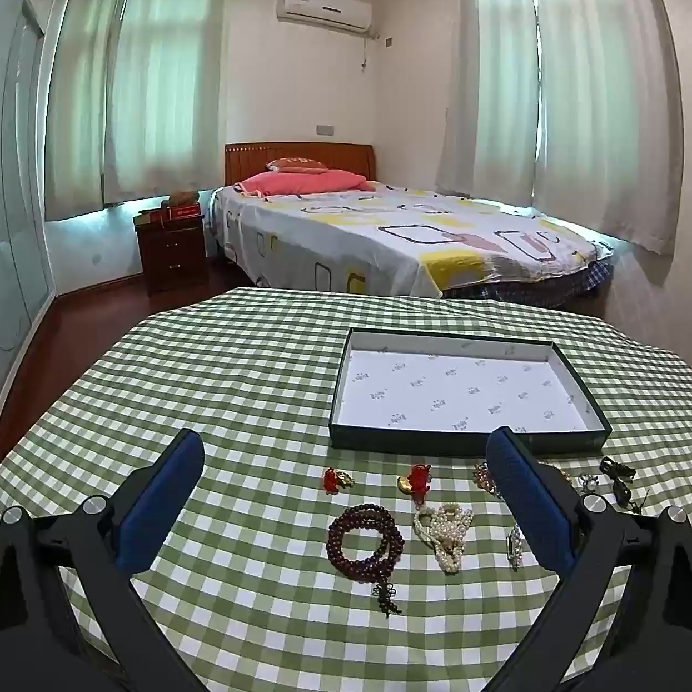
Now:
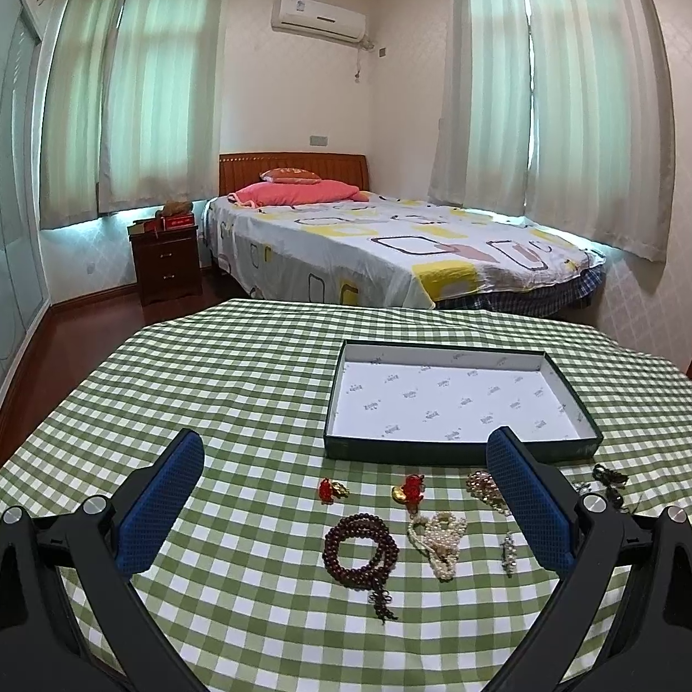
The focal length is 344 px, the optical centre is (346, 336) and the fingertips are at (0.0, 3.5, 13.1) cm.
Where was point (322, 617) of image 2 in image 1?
[324, 609]
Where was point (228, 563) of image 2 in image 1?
[231, 553]
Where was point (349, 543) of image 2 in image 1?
[353, 534]
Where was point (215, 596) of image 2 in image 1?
[217, 587]
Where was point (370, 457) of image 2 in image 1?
[376, 447]
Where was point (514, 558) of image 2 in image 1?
[521, 552]
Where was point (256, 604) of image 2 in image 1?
[258, 596]
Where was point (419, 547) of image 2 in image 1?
[425, 538]
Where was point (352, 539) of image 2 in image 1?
[357, 530]
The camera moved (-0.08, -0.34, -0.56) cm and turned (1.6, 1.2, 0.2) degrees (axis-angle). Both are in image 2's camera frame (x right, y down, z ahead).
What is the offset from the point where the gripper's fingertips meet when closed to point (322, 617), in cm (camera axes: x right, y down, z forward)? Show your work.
Same point in image 1: (324, 609)
Lens distortion: too large to triangulate
Estimated depth ~ 19.0 cm
Right of the camera ~ -1.8 cm
Down from the camera ~ 20.8 cm
Offset = (right, down, depth) - fingertips = (-1.8, 20.8, 19.0) - (0.0, 3.5, 13.1) = (-1.8, 17.3, 5.9) cm
Between the fingers? no
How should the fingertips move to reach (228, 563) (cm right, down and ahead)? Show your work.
Same point in image 1: (231, 553)
Lens distortion: too large to triangulate
Estimated depth ~ 22.6 cm
Right of the camera ~ -9.7 cm
Down from the camera ~ 18.8 cm
Offset = (right, down, depth) - fingertips = (-9.7, 18.8, 22.6) - (0.0, 3.5, 13.1) = (-9.7, 15.3, 9.5) cm
Between the fingers? no
